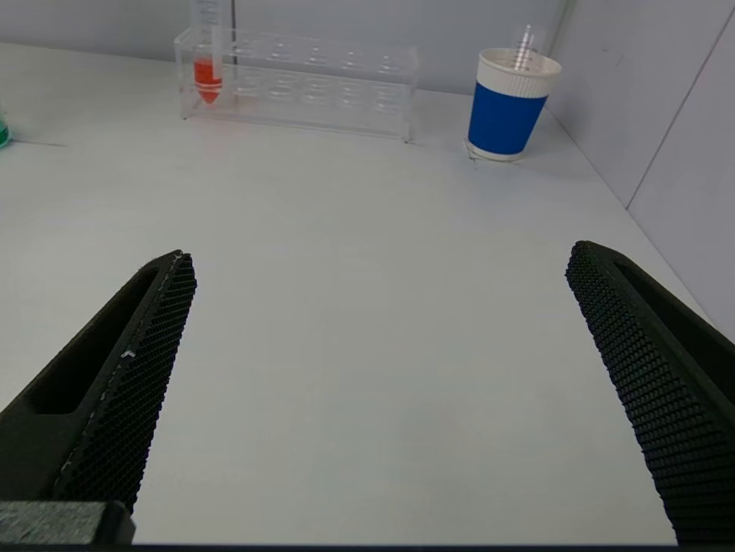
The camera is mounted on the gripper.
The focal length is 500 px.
Input: quick q: the point at x=37, y=501 farther from cam than the point at x=87, y=346?
Output: no
Input: In this picture, how far from the camera is the point at x=685, y=232? Answer in a sentence.
Output: The point at x=685, y=232 is at a depth of 391 millimetres.
Input: which one is more distant the point at x=338, y=336 or the point at x=138, y=174
Answer in a sentence.
Output: In terms of distance to the camera, between the point at x=338, y=336 and the point at x=138, y=174 the larger belongs to the point at x=138, y=174.
Input: What's the distance between the point at x=446, y=154 and the point at x=338, y=336? Answer in a sentence.
Output: The point at x=446, y=154 and the point at x=338, y=336 sit about 288 millimetres from each other.
Input: So how much further back is the point at x=446, y=154 than the point at x=431, y=405, then? Answer in a sentence.
Output: Seen from the camera, the point at x=446, y=154 lies further off than the point at x=431, y=405 by about 249 millimetres.
Input: How far is the point at x=685, y=232 to the point at x=138, y=174? Answer in a sentence.
Output: The distance from the point at x=685, y=232 to the point at x=138, y=174 is 436 millimetres.
